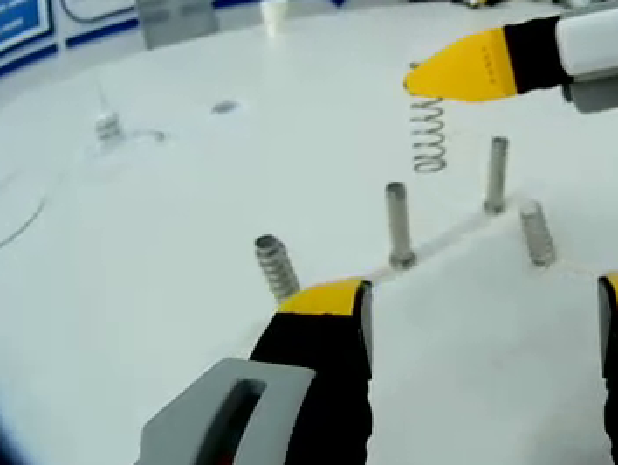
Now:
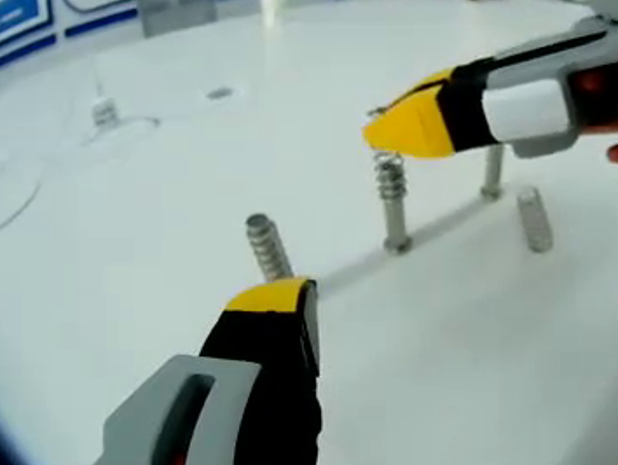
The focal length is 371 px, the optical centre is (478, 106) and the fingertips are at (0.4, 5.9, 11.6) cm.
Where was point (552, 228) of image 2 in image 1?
[555, 242]
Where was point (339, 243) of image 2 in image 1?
[346, 261]
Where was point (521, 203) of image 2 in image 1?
[523, 217]
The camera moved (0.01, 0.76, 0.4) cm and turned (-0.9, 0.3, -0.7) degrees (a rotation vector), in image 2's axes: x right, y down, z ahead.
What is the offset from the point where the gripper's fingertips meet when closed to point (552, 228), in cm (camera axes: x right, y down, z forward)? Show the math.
Same point in image 1: (555, 242)
Lens distortion: small
Corrected for the turn = (555, 242) rotated by (0.9, -0.3, 0.7) degrees = (551, 236)
Disparity in y = 236 - 228 = 8 px, too small to triangulate
Depth ≈ 23.8 cm
Right of the camera ≈ 5.0 cm
Down from the camera ≈ 8.2 cm
Offset = (right, down, depth) - fingertips = (5.0, 8.2, 23.8) - (0.4, 5.9, 11.6) = (4.6, 2.3, 12.2) cm
Between the fingers? no
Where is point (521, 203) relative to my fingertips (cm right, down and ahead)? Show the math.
Same point in image 1: (523, 217)
Lens distortion: small
Corrected for the turn = (523, 217) rotated by (0.9, -0.3, 0.7) degrees = (520, 211)
Disparity in y = 211 - 203 = 8 px, too small to triangulate
Depth ≈ 24.9 cm
Right of the camera ≈ 3.0 cm
Down from the camera ≈ 6.7 cm
Offset = (right, down, depth) - fingertips = (3.0, 6.7, 24.9) - (0.4, 5.9, 11.6) = (2.6, 0.8, 13.3) cm
Between the fingers? no
